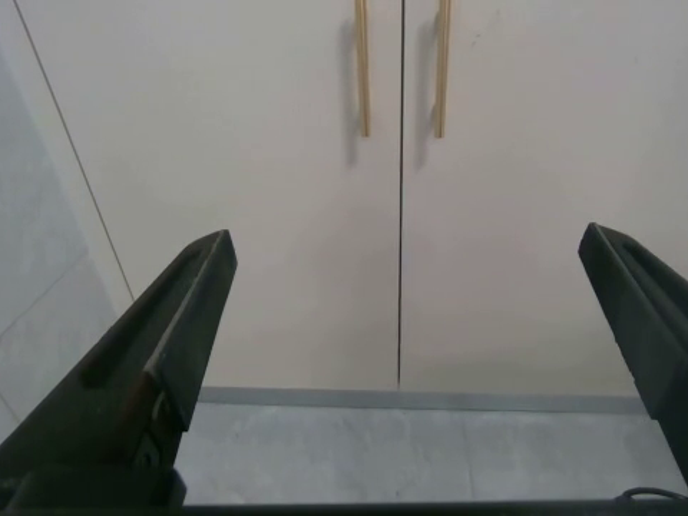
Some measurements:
the white cupboard doors at <521, 172> depth estimate ... 54.2 cm
measured depth of the spot at pixel <254, 450> ... 81.4 cm
measured distance the white cupboard doors at <521, 172> to the spot at pixel <650, 220> ... 18.3 cm
the spot at pixel <650, 220> depth value ... 55.8 cm
camera proximity the spot at pixel <277, 149> vs the spot at pixel <326, 264> ... the spot at pixel <277, 149>
more distant: the spot at pixel <314, 101> or the spot at pixel <386, 284> ... the spot at pixel <386, 284>
